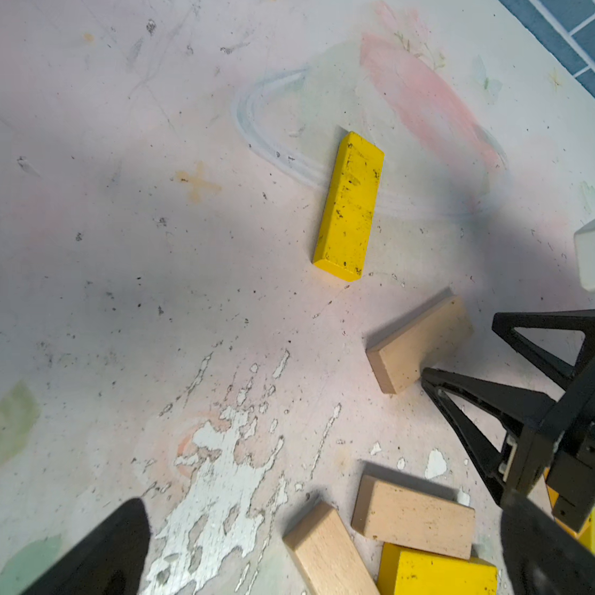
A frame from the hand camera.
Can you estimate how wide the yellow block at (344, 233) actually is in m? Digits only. 0.033
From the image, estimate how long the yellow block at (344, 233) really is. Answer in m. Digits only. 0.093
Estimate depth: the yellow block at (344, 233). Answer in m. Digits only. 0.226
